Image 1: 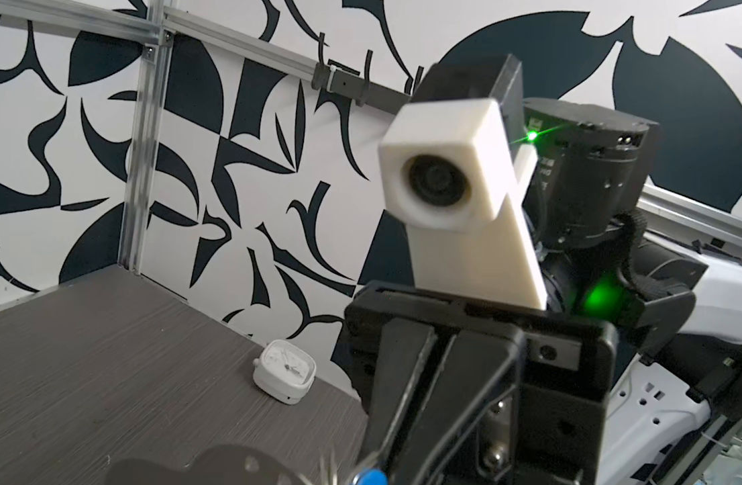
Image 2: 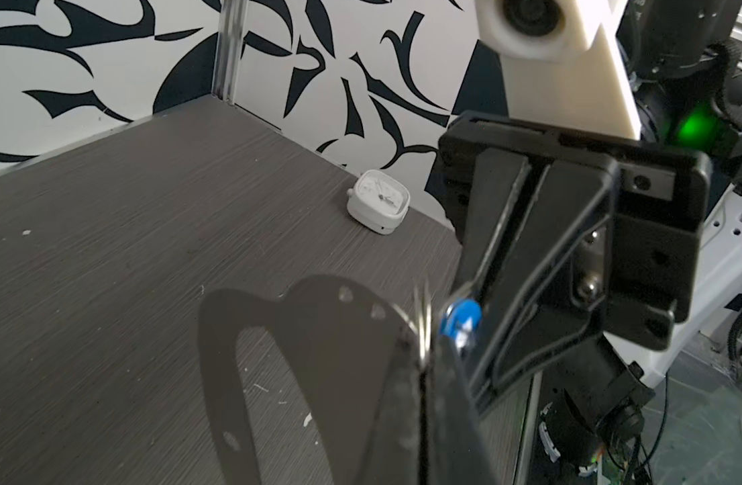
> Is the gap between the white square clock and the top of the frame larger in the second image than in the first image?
no
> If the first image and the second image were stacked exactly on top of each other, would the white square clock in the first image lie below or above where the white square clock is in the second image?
below
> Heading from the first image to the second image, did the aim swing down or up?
down
